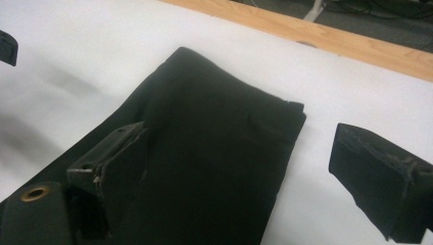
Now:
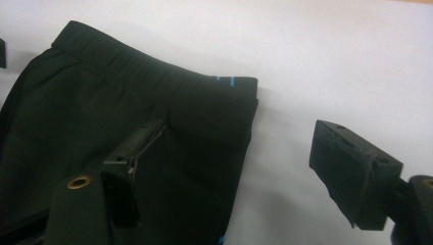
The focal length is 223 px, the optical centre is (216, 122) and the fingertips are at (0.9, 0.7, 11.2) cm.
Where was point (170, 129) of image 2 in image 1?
[248, 124]
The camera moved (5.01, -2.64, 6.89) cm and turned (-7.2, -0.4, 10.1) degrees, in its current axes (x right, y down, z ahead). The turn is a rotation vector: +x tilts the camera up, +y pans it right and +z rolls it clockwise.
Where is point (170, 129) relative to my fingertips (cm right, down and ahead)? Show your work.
Same point in image 1: (248, 124)
Lens distortion: small
Without the rotation = (248, 124) rotated by (7.2, 0.4, -10.1) degrees = (247, 90)
Shift in x = 247 - 170 = 77 px
Pixels from centre = 247 - 216 = 31 px
Depth = (focal length · move right - pixels from centre · move ahead) / shift = (223 · 5.01 - 31 · 6.89) / 77 = (1117.23 - 213.59) / 77 = 903.64 / 77 = 11.7 cm
Right of the camera = (x - centre x) · depth / focal length = (170 - 216) · 11.7 / 223 = -2.4 cm
Down from the camera = (y - centre y) · depth / focal length = (129 - 122) · 11.7 / 223 = 0.4 cm
From the fingertips = (right, down, depth) - fingertips = (-2.4, 0.4, 11.7) - (0.9, 0.7, 11.2) = (-3.3, -0.3, 0.5) cm
Would the fingertips close on that exact spot? maybe
